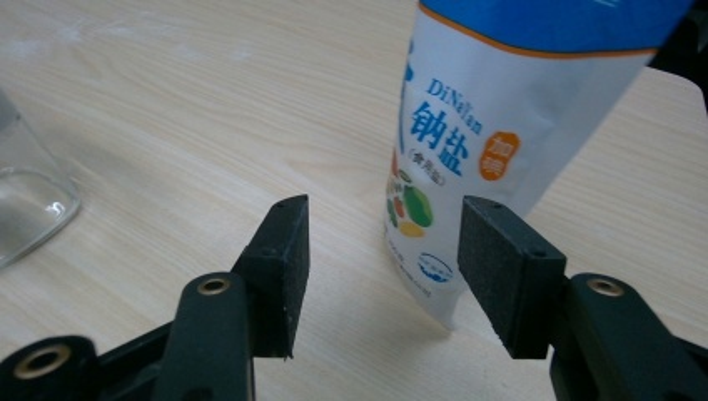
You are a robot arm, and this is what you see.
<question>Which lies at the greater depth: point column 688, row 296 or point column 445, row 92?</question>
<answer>point column 688, row 296</answer>
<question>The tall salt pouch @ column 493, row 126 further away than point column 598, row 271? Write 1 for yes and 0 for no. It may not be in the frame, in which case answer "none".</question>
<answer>0</answer>
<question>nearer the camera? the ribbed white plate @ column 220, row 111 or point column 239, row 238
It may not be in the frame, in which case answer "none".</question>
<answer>none</answer>
